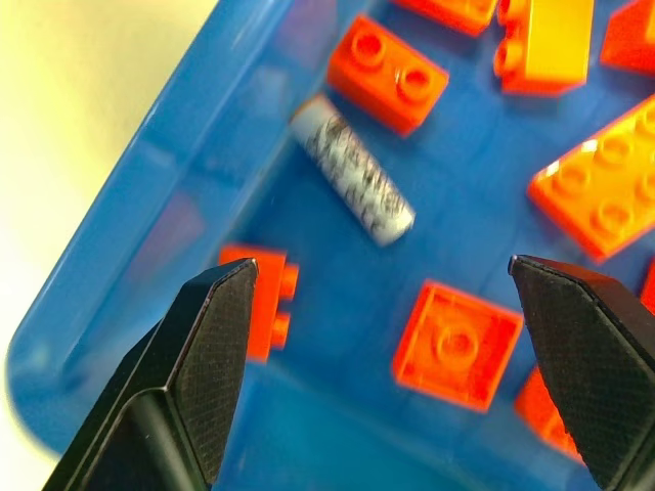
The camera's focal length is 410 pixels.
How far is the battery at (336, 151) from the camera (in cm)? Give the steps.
Physical size ≈ 5.0 cm
Edges: (301, 106), (402, 235)
Size in the image = sqrt((402 - 301)^2 + (235 - 106)^2) = 164 px
Distance = focal length * physical size / size in the image = 410 * 5.0 / 164 = 12.5 cm
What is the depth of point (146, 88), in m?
0.13
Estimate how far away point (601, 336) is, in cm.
6.8
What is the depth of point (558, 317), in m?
0.08
